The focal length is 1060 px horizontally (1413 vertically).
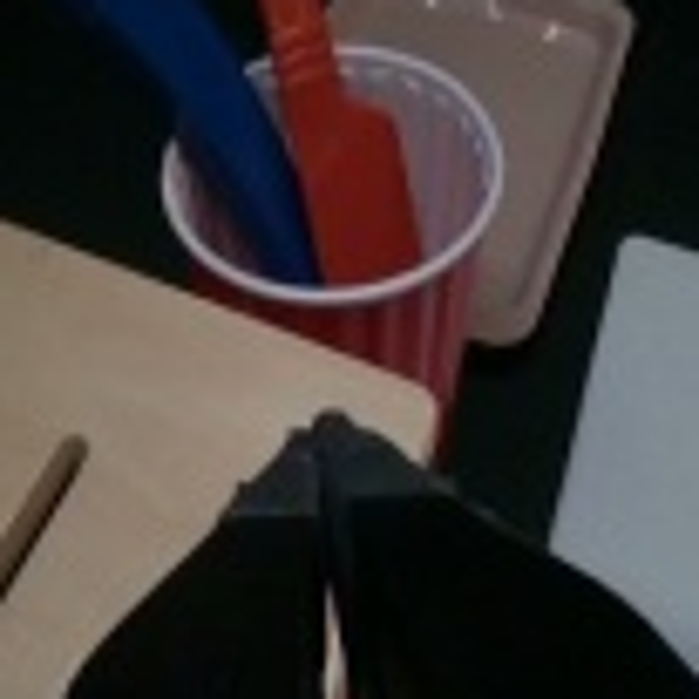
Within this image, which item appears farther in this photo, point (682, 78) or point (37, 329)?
point (682, 78)

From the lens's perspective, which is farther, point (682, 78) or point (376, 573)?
point (682, 78)

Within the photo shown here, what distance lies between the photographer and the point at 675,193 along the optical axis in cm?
47.0

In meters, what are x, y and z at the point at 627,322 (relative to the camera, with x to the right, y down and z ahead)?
(0.109, -0.008, 0.421)

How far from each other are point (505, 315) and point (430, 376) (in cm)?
12.5

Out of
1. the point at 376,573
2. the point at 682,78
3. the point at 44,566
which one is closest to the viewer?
the point at 376,573

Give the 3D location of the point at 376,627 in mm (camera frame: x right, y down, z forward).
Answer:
(3, 21, 107)

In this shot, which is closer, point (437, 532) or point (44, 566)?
point (437, 532)

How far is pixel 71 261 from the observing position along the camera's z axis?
0.914 feet

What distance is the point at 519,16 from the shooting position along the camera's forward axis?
55.6 centimetres

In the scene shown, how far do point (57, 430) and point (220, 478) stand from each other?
0.041 meters

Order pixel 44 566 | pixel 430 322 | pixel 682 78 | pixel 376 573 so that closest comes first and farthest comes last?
1. pixel 376 573
2. pixel 44 566
3. pixel 430 322
4. pixel 682 78

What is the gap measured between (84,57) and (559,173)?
9.68 inches

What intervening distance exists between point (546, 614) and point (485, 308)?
13.34 inches

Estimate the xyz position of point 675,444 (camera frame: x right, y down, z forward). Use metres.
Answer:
(0.117, 0.025, 0.387)

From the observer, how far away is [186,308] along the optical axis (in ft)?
0.879

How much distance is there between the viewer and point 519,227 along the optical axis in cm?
45.6

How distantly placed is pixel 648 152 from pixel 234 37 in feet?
0.704

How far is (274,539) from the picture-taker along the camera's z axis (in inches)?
4.23

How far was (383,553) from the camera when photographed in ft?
0.343

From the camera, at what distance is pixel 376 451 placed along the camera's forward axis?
129 mm

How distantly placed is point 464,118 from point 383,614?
0.226 meters

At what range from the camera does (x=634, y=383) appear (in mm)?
404
